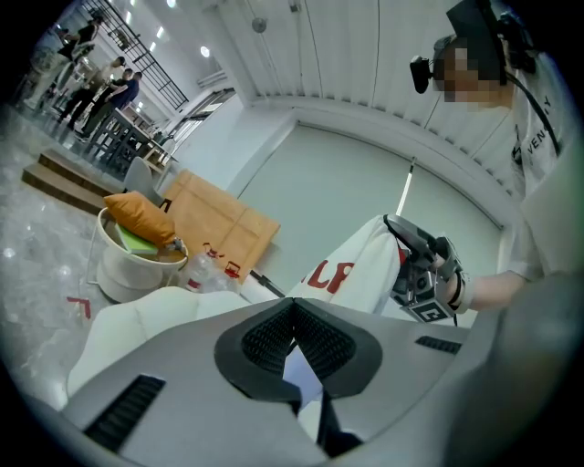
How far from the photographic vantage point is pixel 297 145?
5.978ft

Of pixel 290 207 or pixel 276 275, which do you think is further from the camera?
pixel 290 207

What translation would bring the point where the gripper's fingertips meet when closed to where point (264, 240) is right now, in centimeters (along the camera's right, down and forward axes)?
(-26.4, 2.3, 112.7)

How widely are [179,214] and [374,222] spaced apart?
7.124ft

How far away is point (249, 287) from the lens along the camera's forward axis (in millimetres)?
1311

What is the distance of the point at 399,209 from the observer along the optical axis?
1.283m

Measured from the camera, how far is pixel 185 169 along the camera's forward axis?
6.132 ft

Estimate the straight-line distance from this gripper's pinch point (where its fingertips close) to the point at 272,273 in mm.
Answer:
1365

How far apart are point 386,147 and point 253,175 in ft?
6.205

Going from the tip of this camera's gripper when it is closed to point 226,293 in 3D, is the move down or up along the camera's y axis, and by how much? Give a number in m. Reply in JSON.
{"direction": "down", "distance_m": 0.239}

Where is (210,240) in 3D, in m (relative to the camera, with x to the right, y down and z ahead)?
(-0.876, 0.090, 1.351)

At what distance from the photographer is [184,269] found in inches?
39.26

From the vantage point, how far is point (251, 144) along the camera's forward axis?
5.671 ft

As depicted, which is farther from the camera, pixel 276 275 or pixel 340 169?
pixel 340 169

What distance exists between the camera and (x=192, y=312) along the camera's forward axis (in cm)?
44.6

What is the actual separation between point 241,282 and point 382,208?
5.259ft

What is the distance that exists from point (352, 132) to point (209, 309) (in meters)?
2.453

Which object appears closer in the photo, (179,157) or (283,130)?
(283,130)

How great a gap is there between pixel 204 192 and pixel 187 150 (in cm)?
171.2

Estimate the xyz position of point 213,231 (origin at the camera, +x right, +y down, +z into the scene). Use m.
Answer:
(-0.844, -0.007, 1.374)

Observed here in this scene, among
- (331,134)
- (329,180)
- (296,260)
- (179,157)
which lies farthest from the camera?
(179,157)

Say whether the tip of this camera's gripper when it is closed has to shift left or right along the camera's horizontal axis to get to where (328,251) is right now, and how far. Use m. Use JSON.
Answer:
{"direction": "right", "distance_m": 0.354}

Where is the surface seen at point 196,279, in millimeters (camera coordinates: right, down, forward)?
(-756, 377, 935)

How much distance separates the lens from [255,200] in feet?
5.569

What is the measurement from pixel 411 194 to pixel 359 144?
3.142 ft

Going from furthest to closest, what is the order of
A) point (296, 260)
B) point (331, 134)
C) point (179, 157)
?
point (179, 157) > point (331, 134) > point (296, 260)

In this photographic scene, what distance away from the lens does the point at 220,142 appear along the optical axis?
1.960 metres
